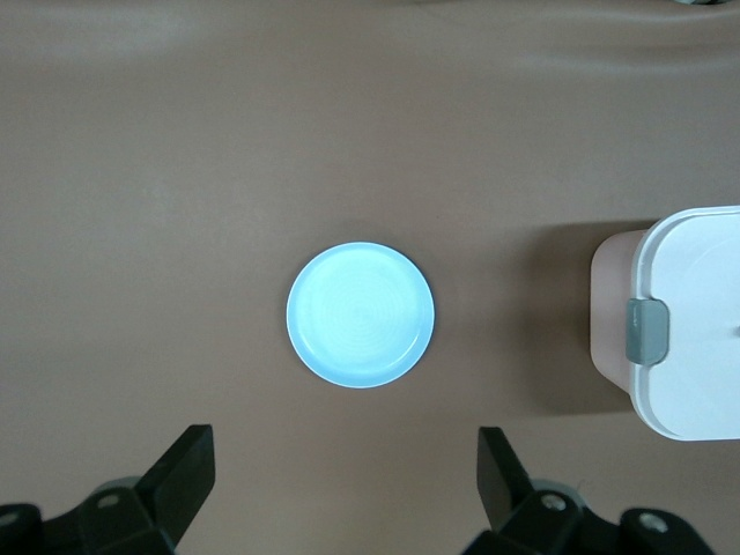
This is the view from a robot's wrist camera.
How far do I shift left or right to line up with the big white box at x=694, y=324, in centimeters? right 32.7 cm
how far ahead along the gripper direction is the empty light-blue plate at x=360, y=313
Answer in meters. around 0.413 m
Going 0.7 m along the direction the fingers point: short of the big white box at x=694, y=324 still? no
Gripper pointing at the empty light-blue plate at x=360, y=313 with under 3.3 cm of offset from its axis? yes
